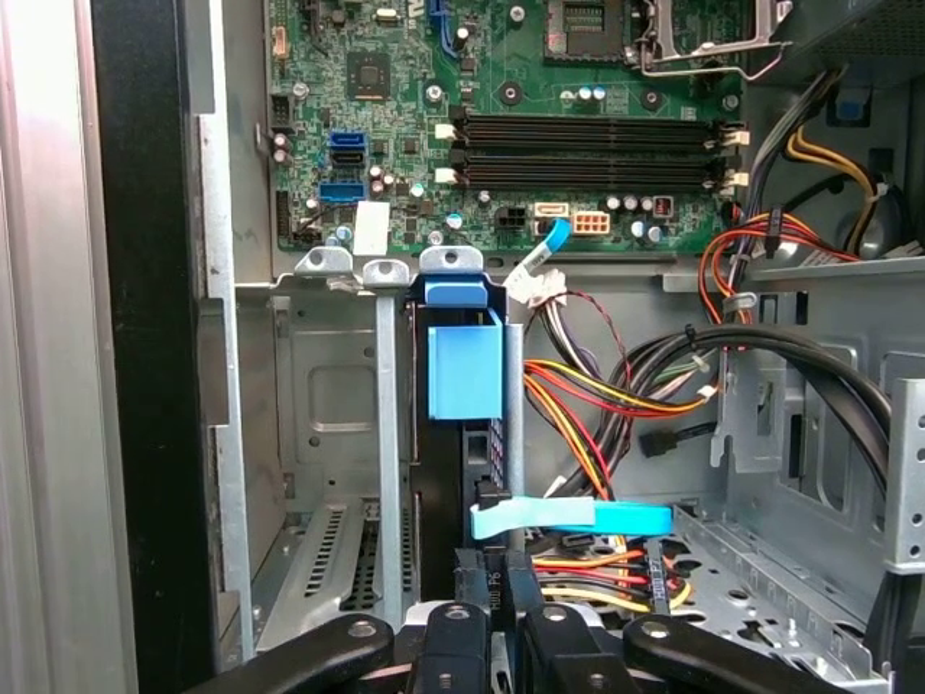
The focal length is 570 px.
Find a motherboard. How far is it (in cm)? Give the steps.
Position in the image: (489, 119)
Edge pixels: (270, 127), (740, 127)
Size in the image = 740 - 270 = 470 px
Real size ≈ 23.3 cm
Depth = focal length × real size / size in the image = 570 × 23.3 / 470 = 28.3 cm
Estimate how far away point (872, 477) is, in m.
0.218
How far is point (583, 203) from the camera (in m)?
0.294
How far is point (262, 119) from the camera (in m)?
0.268
